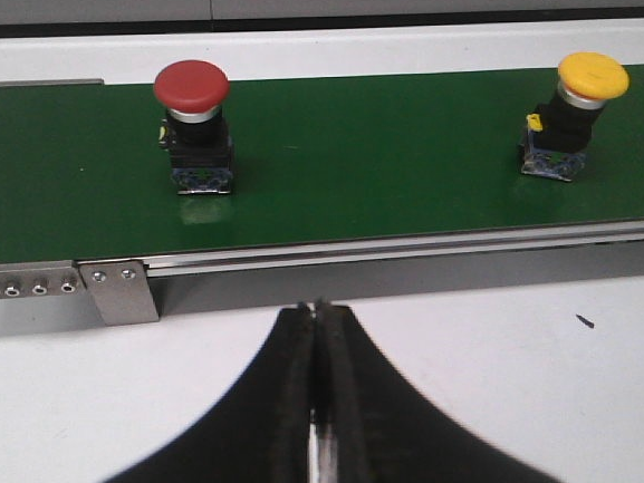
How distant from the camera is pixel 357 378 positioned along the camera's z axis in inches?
3.34

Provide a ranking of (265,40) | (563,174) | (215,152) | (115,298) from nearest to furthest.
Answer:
1. (215,152)
2. (115,298)
3. (563,174)
4. (265,40)

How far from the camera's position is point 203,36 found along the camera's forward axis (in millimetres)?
538

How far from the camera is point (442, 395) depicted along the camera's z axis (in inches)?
13.44

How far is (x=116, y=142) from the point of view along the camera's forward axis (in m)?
0.35

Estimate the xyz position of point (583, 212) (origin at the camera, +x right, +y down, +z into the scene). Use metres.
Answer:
(0.161, -0.018, 0.342)

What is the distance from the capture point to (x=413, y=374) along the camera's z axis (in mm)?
349

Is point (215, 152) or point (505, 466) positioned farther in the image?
point (215, 152)

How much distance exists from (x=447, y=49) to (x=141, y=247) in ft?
1.27

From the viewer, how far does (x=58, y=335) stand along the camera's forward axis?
1.131ft

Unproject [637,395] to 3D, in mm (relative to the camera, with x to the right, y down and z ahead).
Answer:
(195, 95, 350)

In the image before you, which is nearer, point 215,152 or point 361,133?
point 215,152

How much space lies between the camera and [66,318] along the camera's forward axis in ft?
1.15

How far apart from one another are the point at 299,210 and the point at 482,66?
31.2 cm

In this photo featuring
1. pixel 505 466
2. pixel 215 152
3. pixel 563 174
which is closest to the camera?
pixel 505 466

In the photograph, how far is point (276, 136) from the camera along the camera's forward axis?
0.36 meters

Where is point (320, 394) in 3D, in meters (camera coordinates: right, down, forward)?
(0.000, 0.028, 0.103)

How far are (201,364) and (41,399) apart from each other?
0.09 m

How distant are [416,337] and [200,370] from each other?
5.51 inches

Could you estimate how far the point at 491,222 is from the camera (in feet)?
1.09

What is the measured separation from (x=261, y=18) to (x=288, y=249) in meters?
0.33

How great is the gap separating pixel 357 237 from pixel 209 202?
0.300ft

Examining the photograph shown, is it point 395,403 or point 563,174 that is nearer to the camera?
point 395,403
